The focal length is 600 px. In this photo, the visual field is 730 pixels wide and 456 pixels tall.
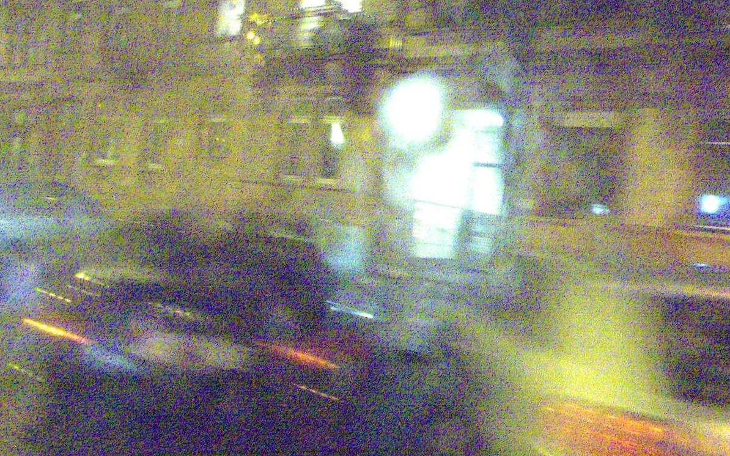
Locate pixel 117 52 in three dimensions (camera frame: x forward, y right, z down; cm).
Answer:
(2096, -802, -554)

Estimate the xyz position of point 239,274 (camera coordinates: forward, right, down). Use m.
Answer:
(3.27, -0.65, 0.23)

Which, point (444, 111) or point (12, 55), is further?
point (12, 55)

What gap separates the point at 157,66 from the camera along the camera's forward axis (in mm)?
17824

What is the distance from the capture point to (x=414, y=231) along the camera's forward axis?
14.2 m

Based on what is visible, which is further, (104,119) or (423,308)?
(104,119)

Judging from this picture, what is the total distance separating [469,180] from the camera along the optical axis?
16.1m

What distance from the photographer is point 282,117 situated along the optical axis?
1602cm

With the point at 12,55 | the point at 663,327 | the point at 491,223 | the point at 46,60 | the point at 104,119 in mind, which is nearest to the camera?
the point at 663,327

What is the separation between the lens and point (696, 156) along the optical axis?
32.3 feet

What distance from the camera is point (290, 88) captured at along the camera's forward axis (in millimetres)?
15781

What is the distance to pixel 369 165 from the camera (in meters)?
14.1

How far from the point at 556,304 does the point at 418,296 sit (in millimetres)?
8090

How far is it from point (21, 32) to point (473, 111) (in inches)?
800

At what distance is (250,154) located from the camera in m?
16.7

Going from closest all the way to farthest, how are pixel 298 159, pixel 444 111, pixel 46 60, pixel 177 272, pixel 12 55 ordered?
pixel 177 272 → pixel 444 111 → pixel 298 159 → pixel 46 60 → pixel 12 55

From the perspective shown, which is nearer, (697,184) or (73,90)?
(697,184)

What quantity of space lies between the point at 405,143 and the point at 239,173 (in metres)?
5.46

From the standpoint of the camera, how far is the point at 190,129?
18506mm

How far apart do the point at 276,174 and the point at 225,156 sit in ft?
16.9

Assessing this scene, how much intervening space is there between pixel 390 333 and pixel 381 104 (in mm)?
7853

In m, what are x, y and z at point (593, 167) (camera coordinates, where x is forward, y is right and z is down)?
(14.48, 5.67, -1.46)

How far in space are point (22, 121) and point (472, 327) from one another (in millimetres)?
27037
